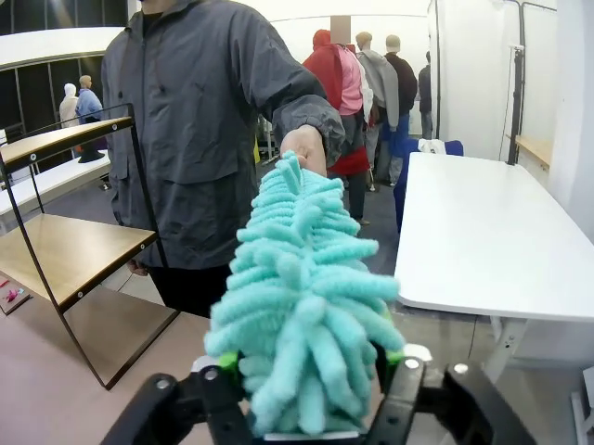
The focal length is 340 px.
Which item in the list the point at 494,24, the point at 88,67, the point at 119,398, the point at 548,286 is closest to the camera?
the point at 119,398

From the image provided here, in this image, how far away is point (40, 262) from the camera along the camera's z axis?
0.410 m

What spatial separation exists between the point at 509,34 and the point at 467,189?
265.1 cm

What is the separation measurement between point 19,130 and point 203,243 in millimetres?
6641

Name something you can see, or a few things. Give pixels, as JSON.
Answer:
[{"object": "duster", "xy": [301, 306]}]

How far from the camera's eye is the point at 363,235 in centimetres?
245.9

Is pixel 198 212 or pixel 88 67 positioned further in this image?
pixel 88 67

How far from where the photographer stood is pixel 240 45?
1.795ft

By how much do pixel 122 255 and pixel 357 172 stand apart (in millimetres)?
2082

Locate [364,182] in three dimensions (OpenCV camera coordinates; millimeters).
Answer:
(493, -365, 2426)

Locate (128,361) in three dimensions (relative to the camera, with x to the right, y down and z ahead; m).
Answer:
(-0.261, 0.200, 0.443)

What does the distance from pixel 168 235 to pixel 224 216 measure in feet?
0.431

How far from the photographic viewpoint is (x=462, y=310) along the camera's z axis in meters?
0.537

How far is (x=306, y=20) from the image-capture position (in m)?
4.551

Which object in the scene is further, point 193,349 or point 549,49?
point 549,49

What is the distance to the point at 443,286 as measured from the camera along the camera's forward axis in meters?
0.591

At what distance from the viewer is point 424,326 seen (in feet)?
5.258

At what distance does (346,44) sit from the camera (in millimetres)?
1972
